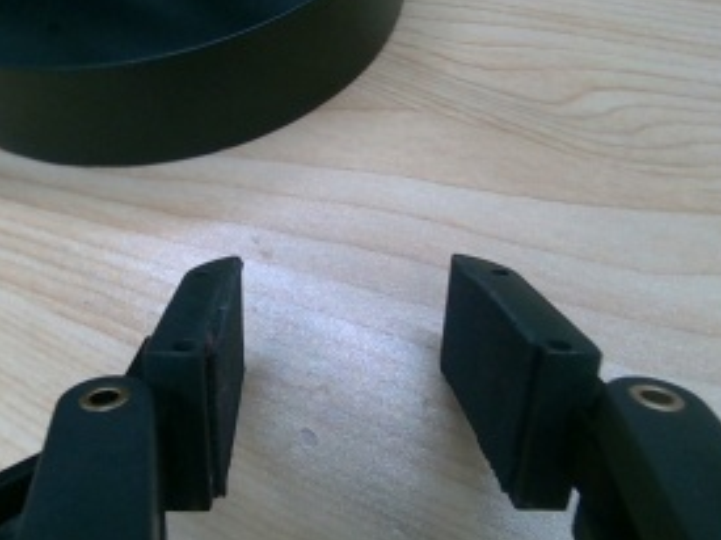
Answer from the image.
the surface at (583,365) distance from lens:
7.0 cm
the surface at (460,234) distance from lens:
13.0 cm
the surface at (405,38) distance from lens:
16.4 cm
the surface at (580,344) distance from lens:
7.2 cm
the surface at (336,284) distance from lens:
12.2 cm
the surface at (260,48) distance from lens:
12.0 cm
